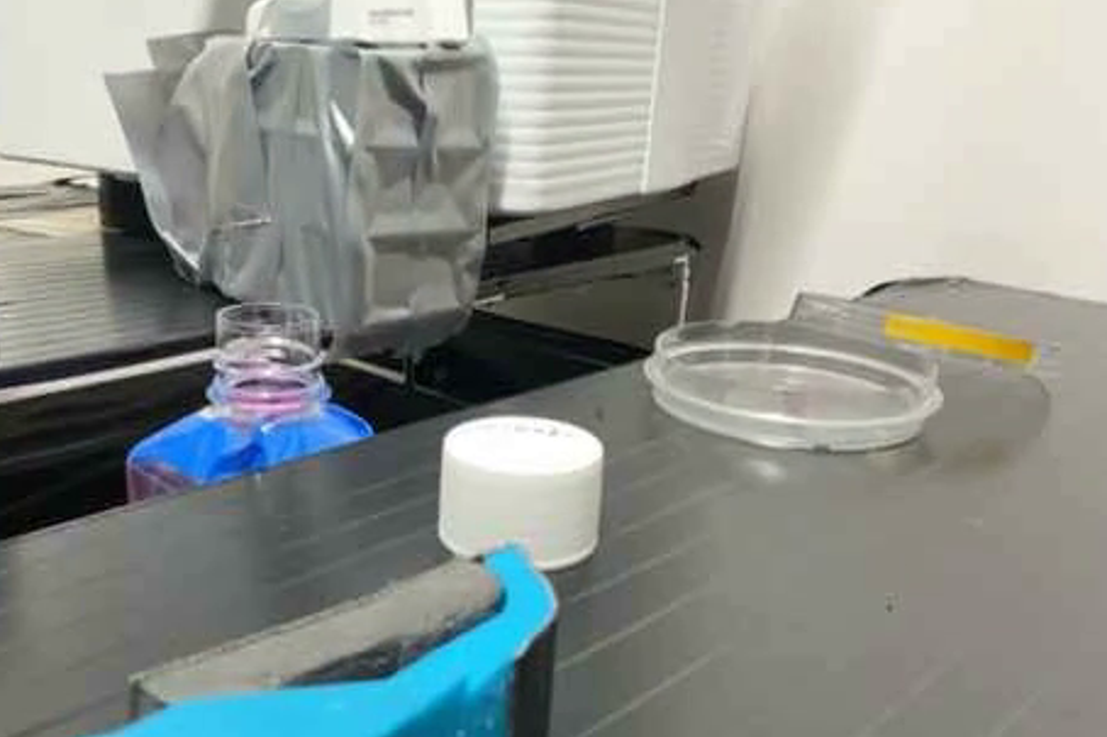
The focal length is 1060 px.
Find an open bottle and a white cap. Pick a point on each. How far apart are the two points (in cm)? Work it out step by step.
Open bottle: at (257, 408), depth ~ 33.6 cm
White cap: at (520, 491), depth ~ 24.3 cm
Difference in the image plane ~ 7.6 cm
Depth difference = 33.6 - 24.3 = 9.3 cm
Distance = sqrt(difference in the image plane**2 + depth difference**2) = sqrt(7.6**2 + 9.3**2) = 12.0 cm
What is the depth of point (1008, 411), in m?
0.374
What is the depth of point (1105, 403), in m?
0.387
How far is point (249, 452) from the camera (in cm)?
33.1
